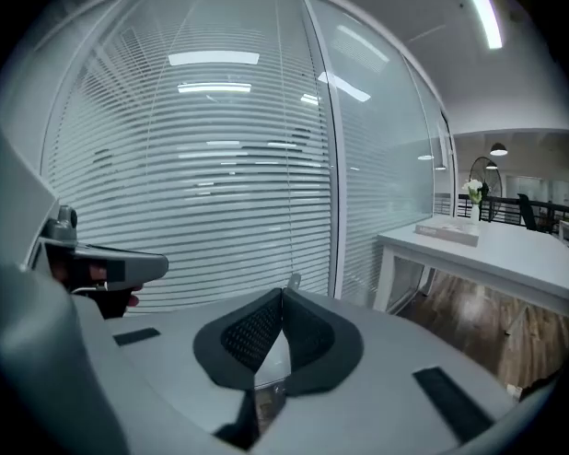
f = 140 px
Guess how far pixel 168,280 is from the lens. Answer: Somewhere near 27.4 cm.
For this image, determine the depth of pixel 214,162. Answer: The depth is 27.0 cm.
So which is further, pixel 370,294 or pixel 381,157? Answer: Pixel 370,294.
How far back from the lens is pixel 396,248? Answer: Pixel 396,248 sits about 40.3 cm away.
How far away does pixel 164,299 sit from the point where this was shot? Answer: That's 27.3 cm.
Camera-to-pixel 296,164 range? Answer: The camera is 33.8 cm from pixel 296,164.
